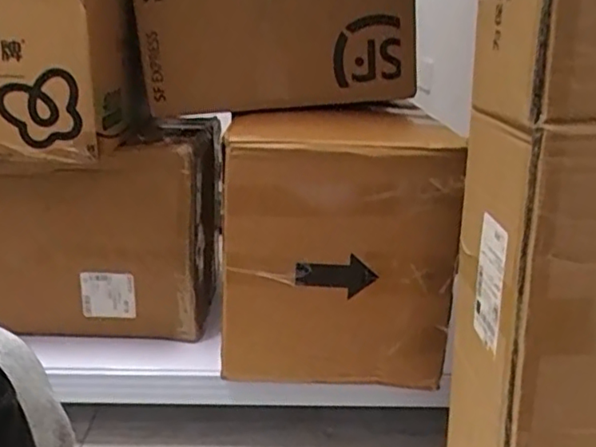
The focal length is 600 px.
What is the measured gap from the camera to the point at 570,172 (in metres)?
0.491

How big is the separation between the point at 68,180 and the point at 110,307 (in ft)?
0.669

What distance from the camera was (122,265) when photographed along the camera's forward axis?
0.911 meters

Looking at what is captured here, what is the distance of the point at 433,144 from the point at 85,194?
0.502m

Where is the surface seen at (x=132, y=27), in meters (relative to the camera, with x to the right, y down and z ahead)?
(-0.235, -0.278, 0.856)

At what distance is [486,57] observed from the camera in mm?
629

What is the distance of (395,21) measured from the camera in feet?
2.779

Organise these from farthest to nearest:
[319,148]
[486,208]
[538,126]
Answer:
[319,148], [486,208], [538,126]

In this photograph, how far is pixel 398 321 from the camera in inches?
32.03

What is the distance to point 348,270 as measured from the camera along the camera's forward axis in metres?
0.793

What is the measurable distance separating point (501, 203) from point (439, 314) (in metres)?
0.272

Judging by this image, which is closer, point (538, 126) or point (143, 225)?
point (538, 126)

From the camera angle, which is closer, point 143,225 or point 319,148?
point 319,148

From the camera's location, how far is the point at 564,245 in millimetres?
510

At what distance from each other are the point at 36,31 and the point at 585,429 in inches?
28.80

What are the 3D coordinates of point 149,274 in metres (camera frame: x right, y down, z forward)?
(-0.225, 0.077, 0.910)

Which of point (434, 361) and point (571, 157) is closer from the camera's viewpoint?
point (571, 157)

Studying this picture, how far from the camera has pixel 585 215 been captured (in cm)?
50.1

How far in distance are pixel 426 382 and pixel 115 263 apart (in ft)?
1.601

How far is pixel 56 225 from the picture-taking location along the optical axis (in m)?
0.901

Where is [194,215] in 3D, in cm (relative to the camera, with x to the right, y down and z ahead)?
(-15.2, -1.2, 88.6)

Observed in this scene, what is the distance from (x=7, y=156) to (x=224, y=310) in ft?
1.118

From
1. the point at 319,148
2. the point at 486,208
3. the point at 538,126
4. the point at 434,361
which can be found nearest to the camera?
the point at 538,126
